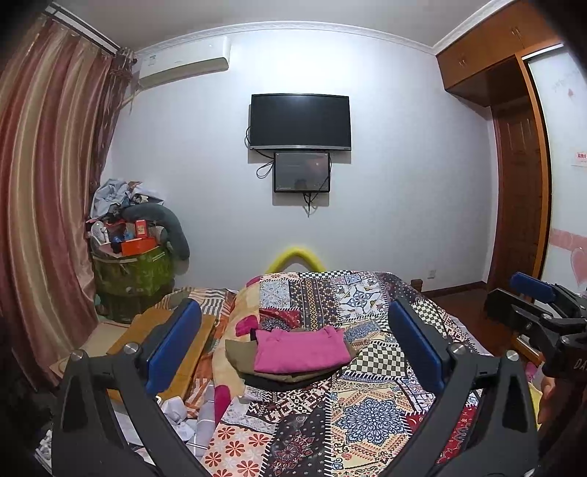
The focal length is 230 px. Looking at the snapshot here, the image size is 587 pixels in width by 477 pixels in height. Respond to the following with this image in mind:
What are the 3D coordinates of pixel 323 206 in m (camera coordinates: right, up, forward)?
(0.210, 0.227, 1.663)

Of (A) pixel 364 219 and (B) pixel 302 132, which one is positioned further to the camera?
(A) pixel 364 219

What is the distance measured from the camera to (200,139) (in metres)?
1.53

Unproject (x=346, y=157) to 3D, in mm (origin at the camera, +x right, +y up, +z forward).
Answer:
(389, 591, 1600)

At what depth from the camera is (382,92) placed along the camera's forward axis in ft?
4.90

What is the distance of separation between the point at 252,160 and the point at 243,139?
0.18 m

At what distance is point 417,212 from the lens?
170.9cm

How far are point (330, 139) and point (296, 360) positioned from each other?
1434mm

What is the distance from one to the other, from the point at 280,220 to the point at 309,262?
38.7 centimetres

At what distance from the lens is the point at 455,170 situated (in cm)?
164.6

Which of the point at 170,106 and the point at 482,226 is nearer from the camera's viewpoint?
the point at 170,106

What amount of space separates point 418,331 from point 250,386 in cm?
54.4

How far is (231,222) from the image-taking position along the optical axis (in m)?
1.66

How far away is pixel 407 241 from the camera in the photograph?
175.4 cm

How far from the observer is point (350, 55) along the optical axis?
1.42m

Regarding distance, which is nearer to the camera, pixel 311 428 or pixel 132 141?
pixel 311 428

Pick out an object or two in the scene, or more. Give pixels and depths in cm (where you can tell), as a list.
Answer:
- folded pink garment (302, 351): 56.5 cm
- wardrobe (520, 183)
- curtain (44, 205)
- television (300, 121): 146.9 cm
- patchwork bedspread (367, 410): 32.1 cm

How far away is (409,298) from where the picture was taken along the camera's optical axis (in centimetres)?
78.9
